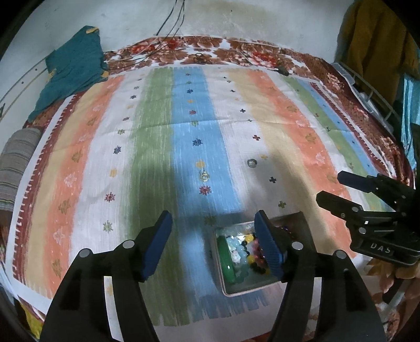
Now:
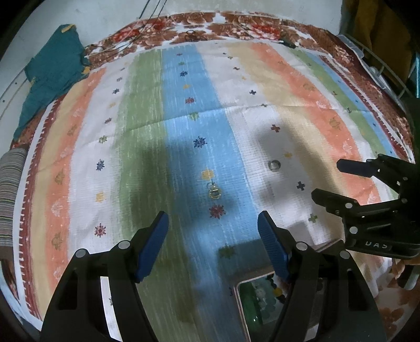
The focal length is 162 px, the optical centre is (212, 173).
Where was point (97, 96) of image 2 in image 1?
[116, 98]
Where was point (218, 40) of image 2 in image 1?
[221, 65]
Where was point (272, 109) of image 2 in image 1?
[256, 123]
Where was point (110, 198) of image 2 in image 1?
[123, 173]
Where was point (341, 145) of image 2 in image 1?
[314, 155]
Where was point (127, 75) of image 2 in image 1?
[143, 85]
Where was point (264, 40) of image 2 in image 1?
[261, 67]
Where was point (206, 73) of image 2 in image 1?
[208, 92]
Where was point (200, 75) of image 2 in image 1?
[203, 93]
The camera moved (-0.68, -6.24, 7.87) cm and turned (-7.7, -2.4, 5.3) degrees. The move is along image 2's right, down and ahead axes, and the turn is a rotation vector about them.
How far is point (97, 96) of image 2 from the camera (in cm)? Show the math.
In image 1: (116, 98)
Lens distortion: too large to triangulate
Depth by eye ≈ 32.9 cm
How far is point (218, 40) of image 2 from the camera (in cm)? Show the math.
In image 1: (221, 65)
Lens distortion: too large to triangulate
Depth by eye ≈ 46.9 cm
